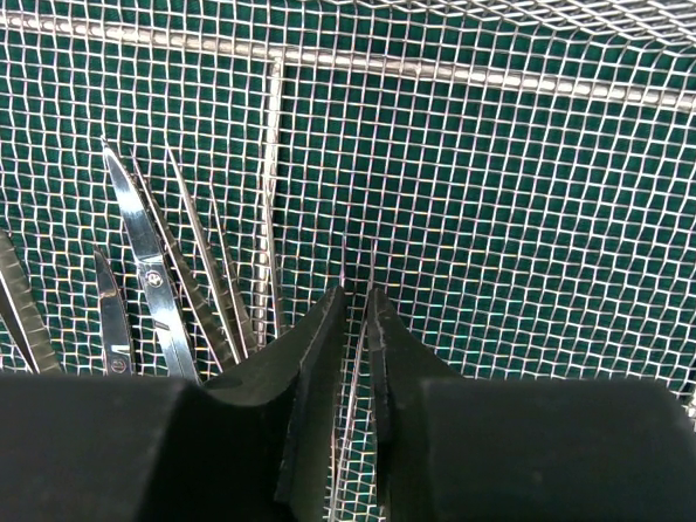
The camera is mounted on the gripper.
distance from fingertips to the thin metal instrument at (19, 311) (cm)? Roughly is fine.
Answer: 12
